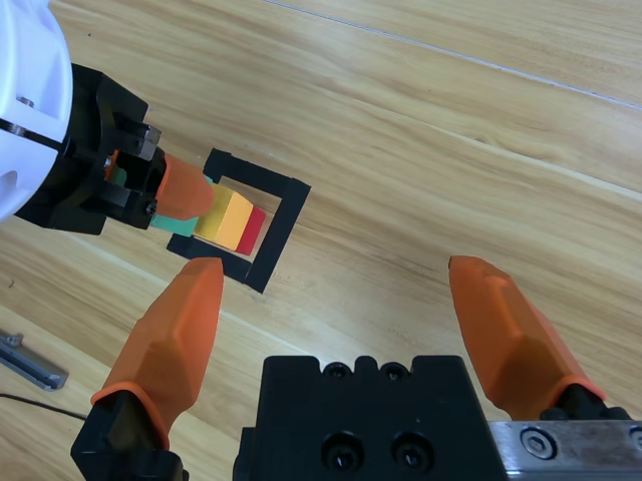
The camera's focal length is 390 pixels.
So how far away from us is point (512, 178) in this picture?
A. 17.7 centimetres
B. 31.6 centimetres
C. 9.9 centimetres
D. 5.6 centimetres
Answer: B
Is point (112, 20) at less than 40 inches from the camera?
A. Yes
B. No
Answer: A
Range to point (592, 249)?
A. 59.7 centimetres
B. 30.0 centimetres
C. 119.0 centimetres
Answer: B
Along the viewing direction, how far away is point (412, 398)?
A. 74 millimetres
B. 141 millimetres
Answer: A
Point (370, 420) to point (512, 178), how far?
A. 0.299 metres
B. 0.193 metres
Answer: A
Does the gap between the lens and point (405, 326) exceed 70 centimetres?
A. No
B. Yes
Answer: A
